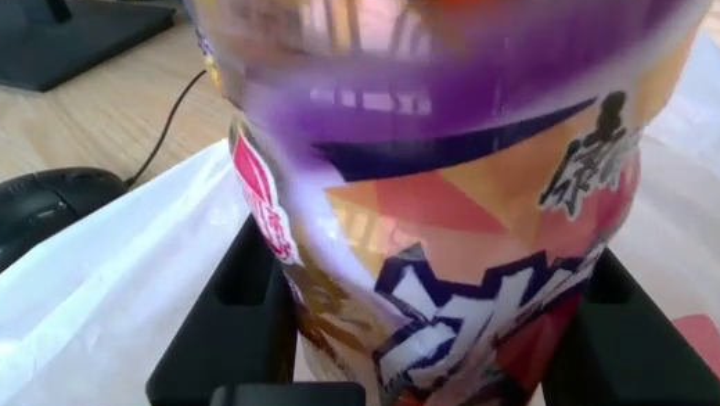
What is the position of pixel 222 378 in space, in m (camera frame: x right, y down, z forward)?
(-0.020, 0.026, 0.069)

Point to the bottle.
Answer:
[446,175]

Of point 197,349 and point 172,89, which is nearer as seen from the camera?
point 197,349

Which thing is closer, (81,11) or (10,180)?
(10,180)

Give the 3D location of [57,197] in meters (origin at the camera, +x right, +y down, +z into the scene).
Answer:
(-0.140, -0.003, 0.214)

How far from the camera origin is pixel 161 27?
41.6cm

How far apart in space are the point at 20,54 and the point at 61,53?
31 millimetres

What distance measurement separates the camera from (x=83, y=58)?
0.36 metres

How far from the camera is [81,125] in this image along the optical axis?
0.29 metres

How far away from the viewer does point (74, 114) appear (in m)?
0.31

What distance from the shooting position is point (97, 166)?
26.0 centimetres

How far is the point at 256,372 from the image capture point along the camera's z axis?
2.75 inches

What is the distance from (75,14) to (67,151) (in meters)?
0.22

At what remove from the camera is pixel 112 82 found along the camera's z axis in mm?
341

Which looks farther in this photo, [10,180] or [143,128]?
[143,128]

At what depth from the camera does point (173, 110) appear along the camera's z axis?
30.3cm

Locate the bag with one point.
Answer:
[99, 312]

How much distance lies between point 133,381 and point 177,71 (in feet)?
0.85
